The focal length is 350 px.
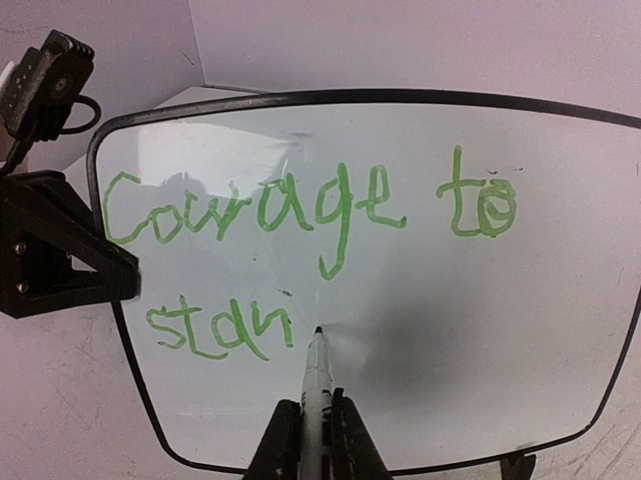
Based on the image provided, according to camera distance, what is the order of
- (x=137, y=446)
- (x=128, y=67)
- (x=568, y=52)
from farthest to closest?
(x=128, y=67), (x=568, y=52), (x=137, y=446)

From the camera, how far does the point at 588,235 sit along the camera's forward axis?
0.422 feet

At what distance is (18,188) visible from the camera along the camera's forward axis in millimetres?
121

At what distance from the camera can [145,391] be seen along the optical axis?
0.17 meters

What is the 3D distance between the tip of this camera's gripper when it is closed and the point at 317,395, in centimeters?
0.7

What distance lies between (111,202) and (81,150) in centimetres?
55.6

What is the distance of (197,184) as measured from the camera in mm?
135

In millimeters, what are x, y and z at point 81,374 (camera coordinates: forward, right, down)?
(248, -208, 119)

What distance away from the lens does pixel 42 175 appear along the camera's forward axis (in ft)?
0.52

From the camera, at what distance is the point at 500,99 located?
11.8 centimetres

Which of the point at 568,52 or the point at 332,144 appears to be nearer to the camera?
the point at 332,144

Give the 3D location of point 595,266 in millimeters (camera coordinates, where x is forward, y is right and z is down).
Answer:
(132, 141, 12)

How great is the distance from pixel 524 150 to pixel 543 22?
1.290ft

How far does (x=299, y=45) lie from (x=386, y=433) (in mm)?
620

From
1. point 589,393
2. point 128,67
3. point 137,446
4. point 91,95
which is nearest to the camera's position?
point 589,393

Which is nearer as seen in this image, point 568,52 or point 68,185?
point 68,185

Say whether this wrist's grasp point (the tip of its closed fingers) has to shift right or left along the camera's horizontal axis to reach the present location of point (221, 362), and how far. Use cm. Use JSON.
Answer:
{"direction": "left", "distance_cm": 4.6}

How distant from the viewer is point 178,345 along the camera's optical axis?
0.15 metres

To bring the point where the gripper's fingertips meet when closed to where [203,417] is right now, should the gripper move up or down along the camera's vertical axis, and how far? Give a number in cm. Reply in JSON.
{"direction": "down", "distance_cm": 4.5}

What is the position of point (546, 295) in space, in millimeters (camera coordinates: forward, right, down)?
(137, 111, 25)

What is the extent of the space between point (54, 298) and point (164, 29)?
0.70 m

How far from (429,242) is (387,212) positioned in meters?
0.02

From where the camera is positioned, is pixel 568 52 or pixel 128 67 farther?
pixel 128 67

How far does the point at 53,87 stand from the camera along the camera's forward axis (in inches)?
4.64

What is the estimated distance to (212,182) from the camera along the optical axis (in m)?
0.13

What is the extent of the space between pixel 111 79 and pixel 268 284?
650 mm

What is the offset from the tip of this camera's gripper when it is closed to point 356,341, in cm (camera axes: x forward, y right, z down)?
(5.4, 1.7, -0.7)
